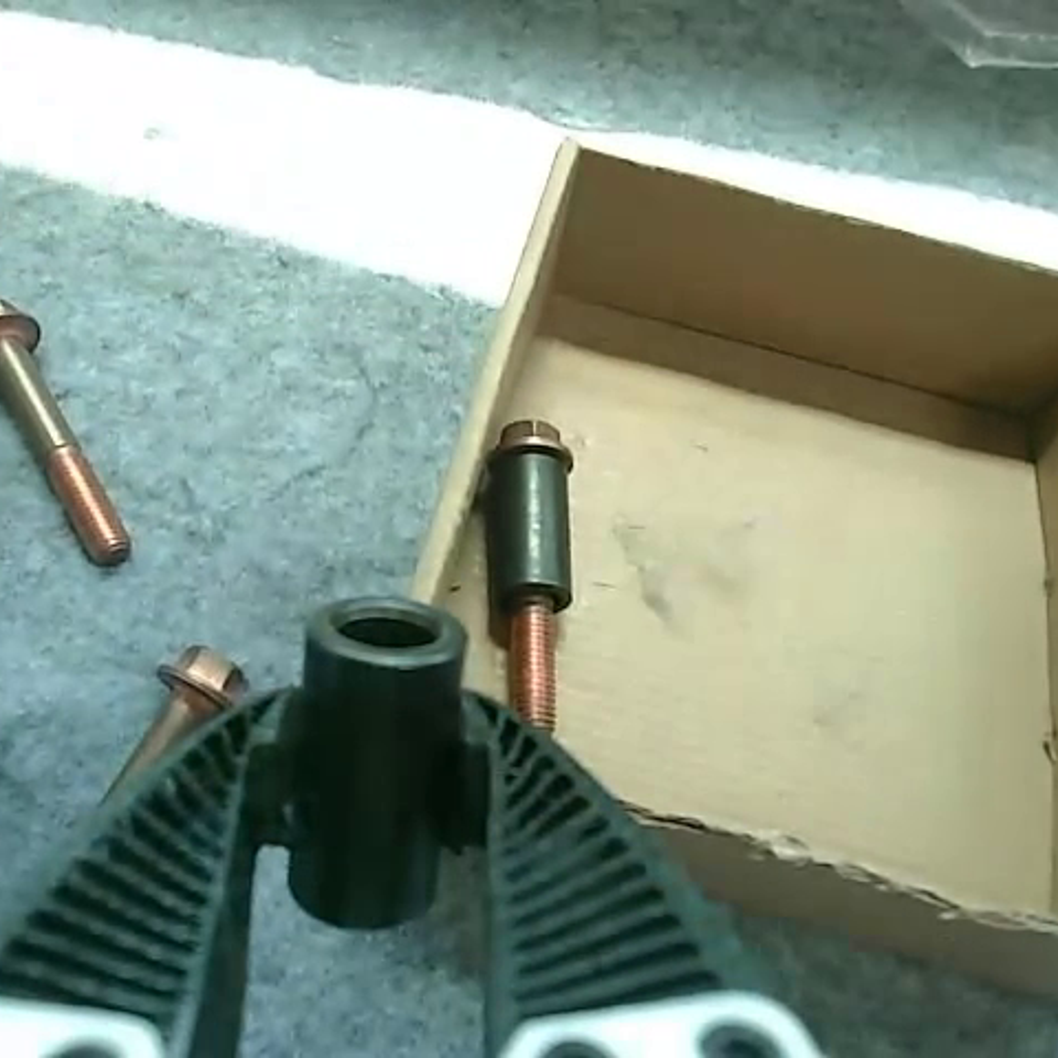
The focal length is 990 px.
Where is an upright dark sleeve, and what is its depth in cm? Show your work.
Location: (384, 805)
Edge pixels: (372, 598), (372, 929)
Size in the image = 929 − 598 = 331 px
Real size ≈ 3.9 cm
Depth = focal length × real size ÷ size in the image = 990 × 3.9 ÷ 331 = 11.7 cm
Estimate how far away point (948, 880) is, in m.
0.208
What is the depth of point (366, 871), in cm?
11.6
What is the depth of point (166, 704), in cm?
20.5
